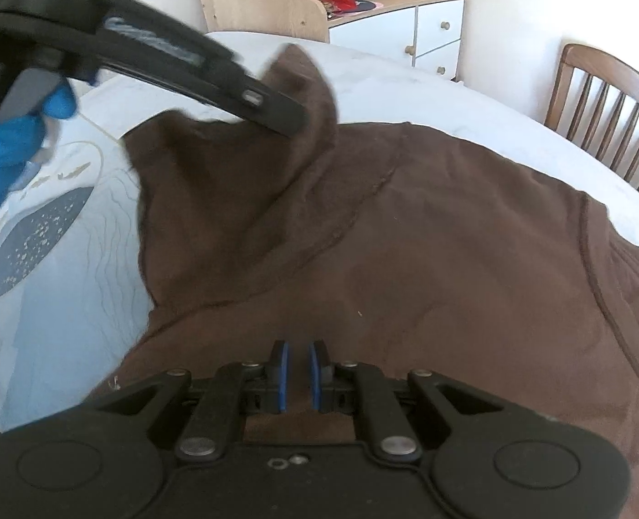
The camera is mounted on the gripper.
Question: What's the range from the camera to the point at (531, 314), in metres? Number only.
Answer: 0.165

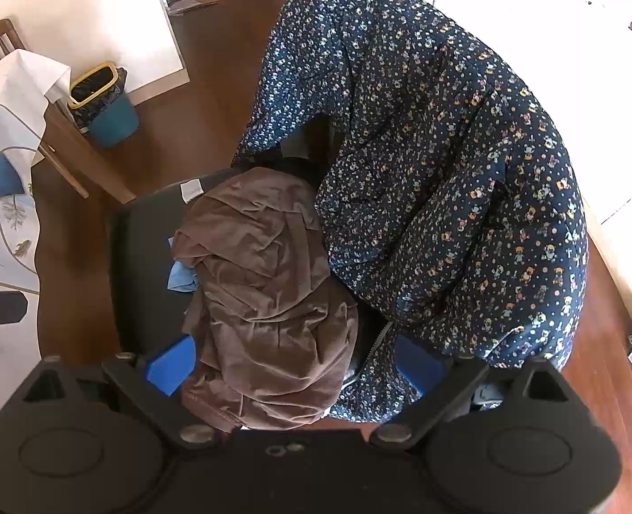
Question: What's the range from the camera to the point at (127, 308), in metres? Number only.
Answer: 0.445

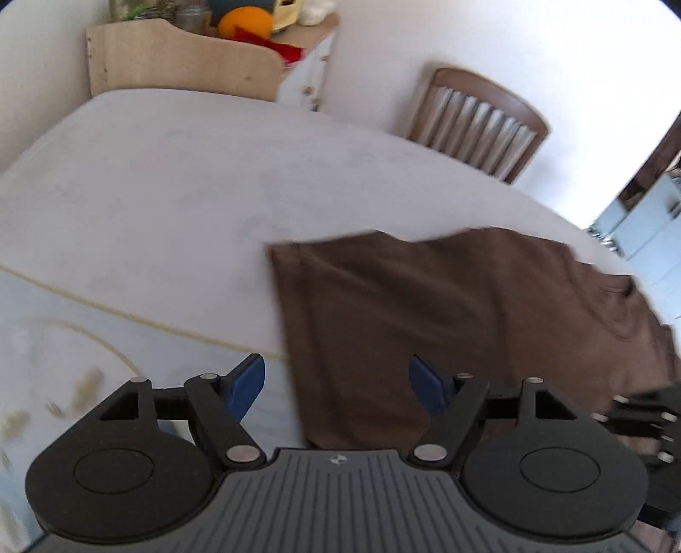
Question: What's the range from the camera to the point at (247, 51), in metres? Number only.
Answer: 0.293

